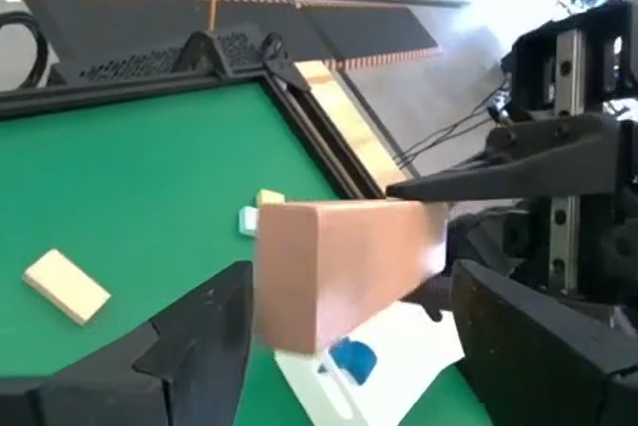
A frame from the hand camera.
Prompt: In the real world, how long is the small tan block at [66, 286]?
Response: 6.1 centimeters

